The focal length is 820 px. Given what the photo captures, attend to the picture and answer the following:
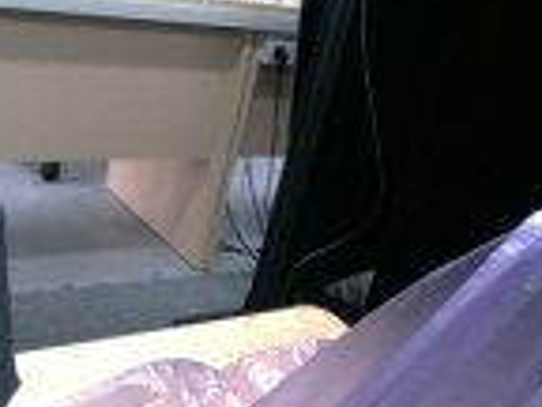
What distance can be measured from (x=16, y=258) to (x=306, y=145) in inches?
32.00

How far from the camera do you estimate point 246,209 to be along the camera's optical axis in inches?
98.60

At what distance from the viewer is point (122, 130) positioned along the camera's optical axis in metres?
1.923

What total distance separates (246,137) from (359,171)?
482mm

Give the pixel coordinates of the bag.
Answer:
(397, 401)

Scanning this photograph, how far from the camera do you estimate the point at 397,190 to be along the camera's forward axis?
5.886 ft

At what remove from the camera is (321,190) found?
5.837 feet

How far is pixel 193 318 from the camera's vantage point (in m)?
1.979

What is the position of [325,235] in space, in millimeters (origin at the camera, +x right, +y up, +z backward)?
(117, -72, -1834)

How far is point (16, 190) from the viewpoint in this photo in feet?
7.740

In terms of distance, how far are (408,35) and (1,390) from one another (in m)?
1.615

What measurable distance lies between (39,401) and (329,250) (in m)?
1.316

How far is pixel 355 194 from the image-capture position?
1812 millimetres

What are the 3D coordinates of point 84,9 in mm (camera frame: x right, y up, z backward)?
(-398, 411, -1718)

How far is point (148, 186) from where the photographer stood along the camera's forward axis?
2.382 m
